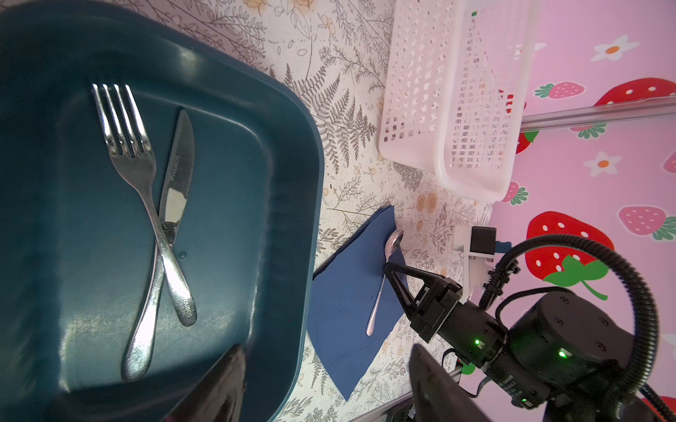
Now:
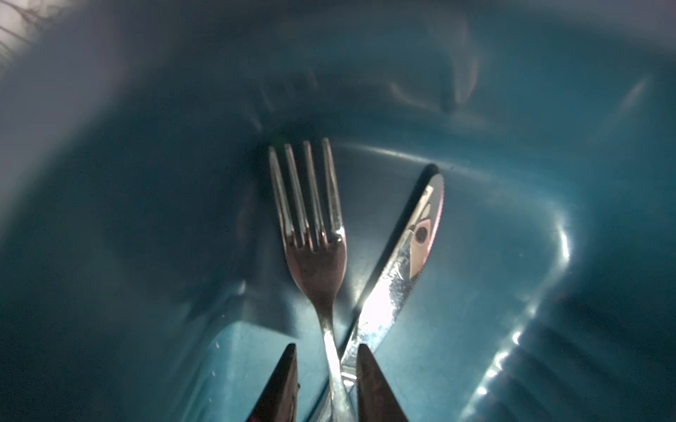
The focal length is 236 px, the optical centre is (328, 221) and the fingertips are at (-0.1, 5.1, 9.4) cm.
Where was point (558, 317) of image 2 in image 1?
[276, 187]
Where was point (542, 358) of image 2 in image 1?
[276, 210]
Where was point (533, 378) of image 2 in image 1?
[277, 222]
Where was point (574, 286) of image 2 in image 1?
[277, 171]
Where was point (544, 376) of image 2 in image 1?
[280, 217]
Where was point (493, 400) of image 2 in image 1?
[265, 245]
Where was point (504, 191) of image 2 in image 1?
[228, 125]
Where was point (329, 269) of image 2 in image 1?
[143, 168]
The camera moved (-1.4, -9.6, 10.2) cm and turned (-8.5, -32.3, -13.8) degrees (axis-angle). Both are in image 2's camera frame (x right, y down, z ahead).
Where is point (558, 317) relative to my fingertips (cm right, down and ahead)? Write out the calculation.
Same point in image 1: (276, 187)
Lens distortion: small
Without the rotation = (276, 187) rotated by (8.5, 32.3, 13.8) degrees = (428, 152)
Shift in y = 152 - 317 = -165 px
Pixels from centre = 152 - 221 = -69 px
Depth = (focal length * move down - pixels from centre * move ahead) / shift = (236 * (-9.6) - (-69) * 10.2) / (-165) = (-2265.6 - (-703.8)) / (-165) = -1561.8 / (-165) = 9.5 cm
Right of the camera: about 9.3 cm
Down from the camera: about 3.6 cm
Offset = (right, down, depth) - fingertips = (9.3, 3.6, 9.5) - (-0.1, 5.1, 9.4) = (9.4, -1.5, 0.1) cm
If I closed now, would that point be between the fingertips? no
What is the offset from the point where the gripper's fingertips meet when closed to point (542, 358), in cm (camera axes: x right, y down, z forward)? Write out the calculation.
Same point in image 1: (276, 210)
Lens distortion: small
Without the rotation = (276, 210) rotated by (8.5, 32.3, 13.8) degrees = (422, 177)
Shift in y = 177 - 358 = -181 px
Pixels from centre = 177 - 221 = -44 px
Depth = (focal length * move down - pixels from centre * move ahead) / shift = (236 * (-9.6) - (-44) * 10.2) / (-181) = (-2265.6 - (-448.8)) / (-181) = -1816.8 / (-181) = 10.0 cm
Right of the camera: about 9.1 cm
Down from the camera: about 5.4 cm
Offset = (right, down, depth) - fingertips = (9.1, 5.4, 10.0) - (-0.1, 5.1, 9.4) = (9.2, 0.3, 0.6) cm
If I closed now, would that point be between the fingertips? no
